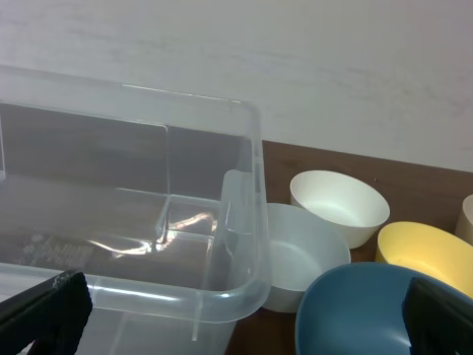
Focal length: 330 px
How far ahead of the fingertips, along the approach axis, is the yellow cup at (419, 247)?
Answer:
237 millimetres
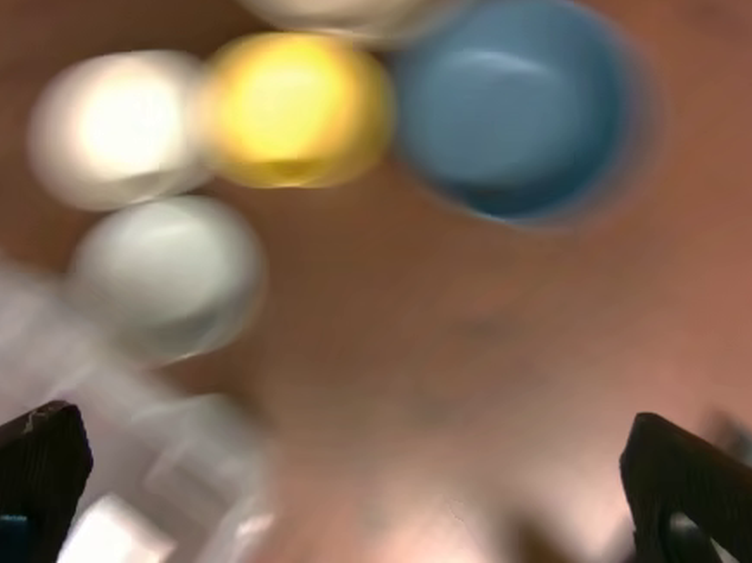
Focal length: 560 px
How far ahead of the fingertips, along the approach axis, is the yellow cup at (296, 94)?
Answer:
393 millimetres
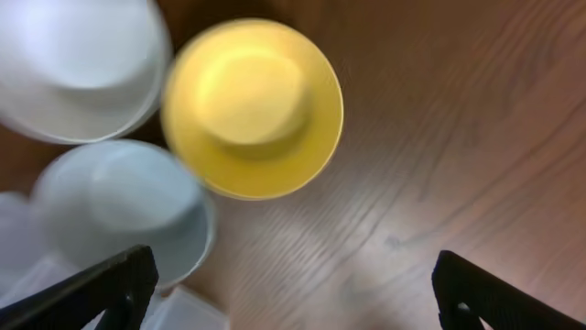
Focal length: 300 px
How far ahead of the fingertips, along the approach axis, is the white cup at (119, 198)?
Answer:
138 millimetres
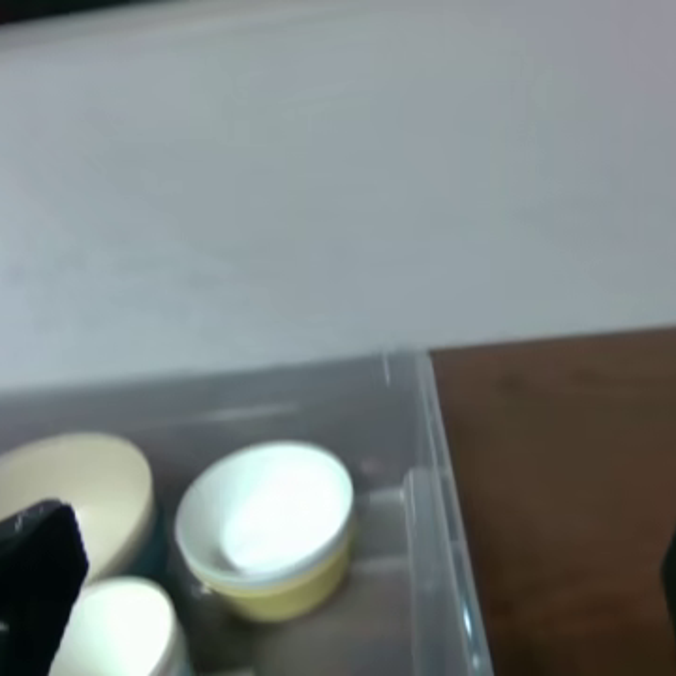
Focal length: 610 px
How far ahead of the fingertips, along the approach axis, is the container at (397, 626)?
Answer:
206 millimetres
